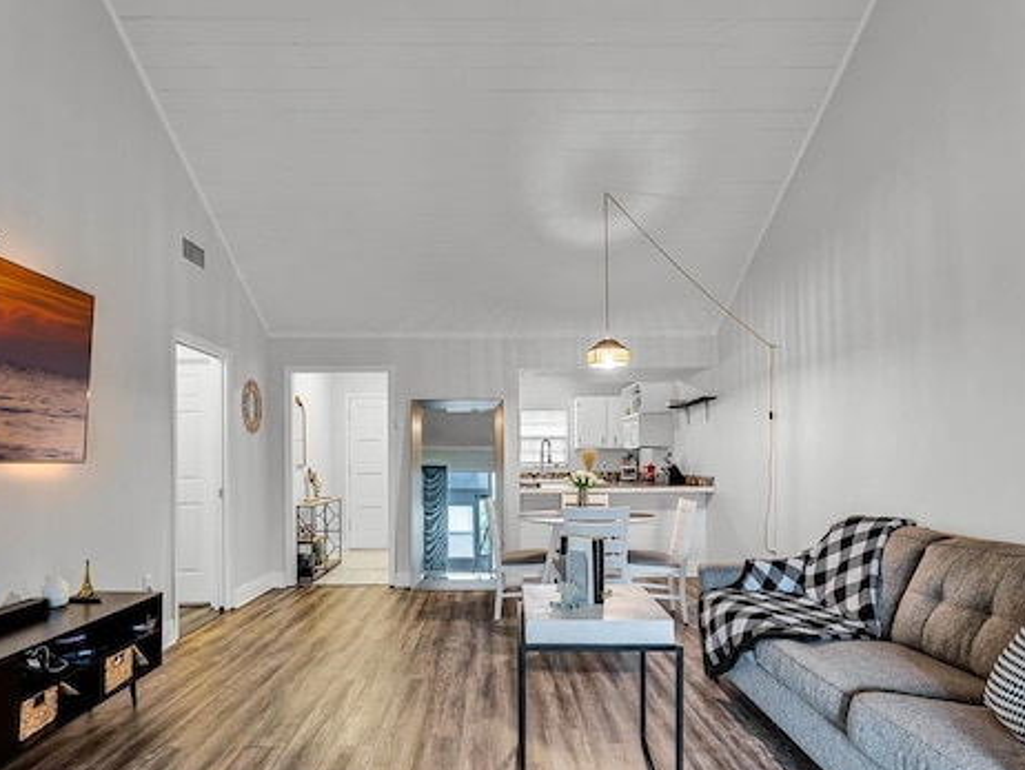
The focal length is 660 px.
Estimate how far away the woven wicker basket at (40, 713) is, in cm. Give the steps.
Endpoints: (57, 686), (20, 742)
True size: about 26.0 cm
Size in the image = sqrt((57 - 20)^2 + (742 - 686)^2) = 67 px
Distance = focal length * true size / size in the image = 660 * 26.0 / 67 = 256.1 cm
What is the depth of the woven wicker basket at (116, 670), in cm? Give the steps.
Endpoints: (131, 647), (105, 692)
True size: about 23.8 cm
Size in the image = sqrt((131 - 105)^2 + (692 - 647)^2) = 52 px
Distance = focal length * true size / size in the image = 660 * 23.8 / 52 = 302.1 cm
